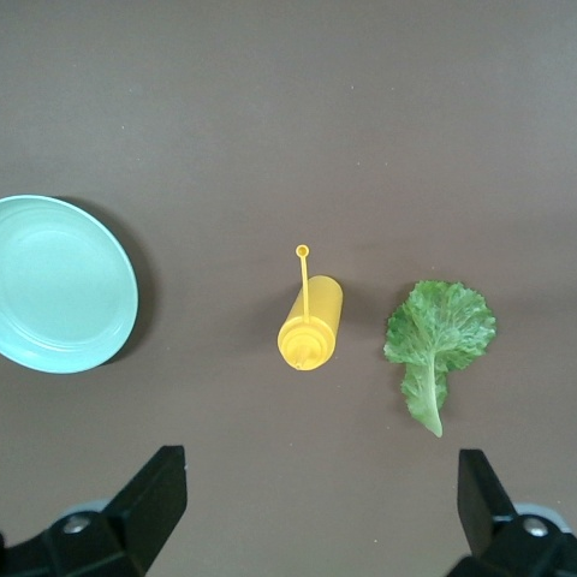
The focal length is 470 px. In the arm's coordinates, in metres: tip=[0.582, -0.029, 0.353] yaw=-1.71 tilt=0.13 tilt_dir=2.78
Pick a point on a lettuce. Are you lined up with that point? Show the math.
Lettuce: at (439, 329)
Spot straight below the gripper: (353, 267)
Offset right in the picture ≈ 0.092 m
Offset up in the picture ≈ -0.067 m
Picture right, in the arm's axes = (cos(yaw), sin(yaw)) = (cos(-1.71), sin(-1.71)) = (-0.139, -0.990)
Picture up, in the arm's axes = (-sin(yaw), cos(yaw)) = (0.990, -0.139)
Move = offset right × picture right + offset up × picture up = 0.092 × (-0.139, -0.990) + (-0.067) × (0.990, -0.139) = (-0.079, -0.082) m
Target = tip + move = (0.582, -0.029) + (-0.079, -0.082) = (0.503, -0.111) m
Length of the move = √((-0.079)² + (-0.082)²) = 0.114 m
Lined up (within 0.02 m)? 0.114 ≥ 0.02, so no
